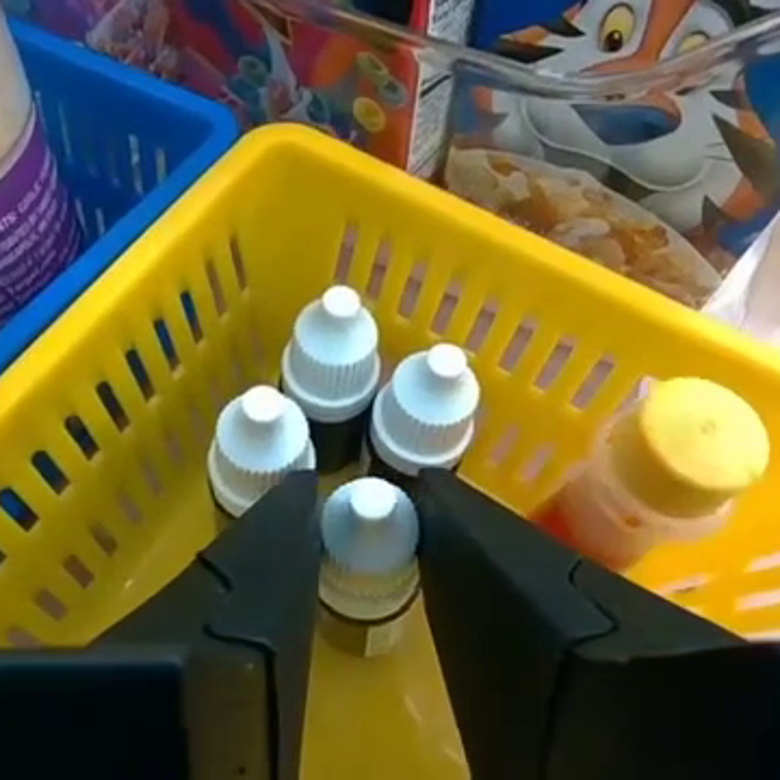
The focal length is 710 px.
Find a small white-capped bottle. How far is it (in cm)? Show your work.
Position in the image: (330, 360)
Endpoints: (282, 380), (378, 380)
Apparent size = 378 − 282 = 96 px
Physical size ≈ 1.7 cm
Depth = focal length × physical size ÷ apparent size = 710 × 1.7 ÷ 96 = 12.6 cm
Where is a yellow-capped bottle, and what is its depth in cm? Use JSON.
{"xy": [681, 453], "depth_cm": 8.6}
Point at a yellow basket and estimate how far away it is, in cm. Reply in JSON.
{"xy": [42, 521], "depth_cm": 11.5}
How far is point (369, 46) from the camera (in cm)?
15.1
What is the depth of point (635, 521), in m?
0.094
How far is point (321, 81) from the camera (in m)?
0.165
